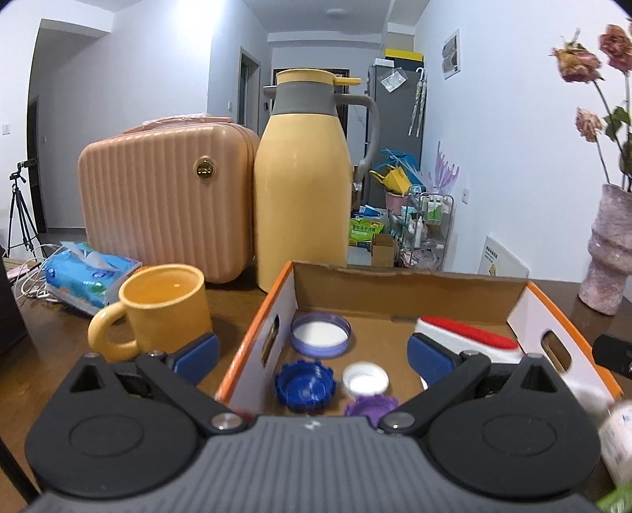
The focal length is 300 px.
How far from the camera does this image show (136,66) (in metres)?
2.08

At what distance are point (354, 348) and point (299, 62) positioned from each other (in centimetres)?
480.5

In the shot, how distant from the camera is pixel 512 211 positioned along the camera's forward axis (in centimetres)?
110.6

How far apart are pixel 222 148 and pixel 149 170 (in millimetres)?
117

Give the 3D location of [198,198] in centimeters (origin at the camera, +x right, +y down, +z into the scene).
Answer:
(-15.6, -8.7, 37.1)

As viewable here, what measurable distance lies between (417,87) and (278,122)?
2.80m

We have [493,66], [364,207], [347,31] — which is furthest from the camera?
[347,31]

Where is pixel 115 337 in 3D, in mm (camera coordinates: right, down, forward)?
(-250, 94, 302)

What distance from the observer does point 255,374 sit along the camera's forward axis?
0.22m

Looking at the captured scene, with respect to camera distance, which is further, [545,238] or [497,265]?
[497,265]

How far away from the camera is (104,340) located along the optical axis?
231 mm

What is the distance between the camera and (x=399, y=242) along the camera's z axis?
2275 mm

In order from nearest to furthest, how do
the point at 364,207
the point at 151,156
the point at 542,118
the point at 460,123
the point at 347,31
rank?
the point at 151,156 → the point at 542,118 → the point at 460,123 → the point at 364,207 → the point at 347,31

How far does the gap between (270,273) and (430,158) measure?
2439 mm

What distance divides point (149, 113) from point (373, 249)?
244.9 cm

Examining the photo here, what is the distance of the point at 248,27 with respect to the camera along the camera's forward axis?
2.73m

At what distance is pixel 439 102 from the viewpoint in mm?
2047

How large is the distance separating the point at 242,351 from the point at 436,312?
0.869 ft

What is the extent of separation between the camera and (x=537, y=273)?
89.8 cm

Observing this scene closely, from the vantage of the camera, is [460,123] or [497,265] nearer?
[497,265]

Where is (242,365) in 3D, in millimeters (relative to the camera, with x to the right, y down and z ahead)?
(-51, 73, 197)

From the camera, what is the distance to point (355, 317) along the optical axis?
37.4 cm
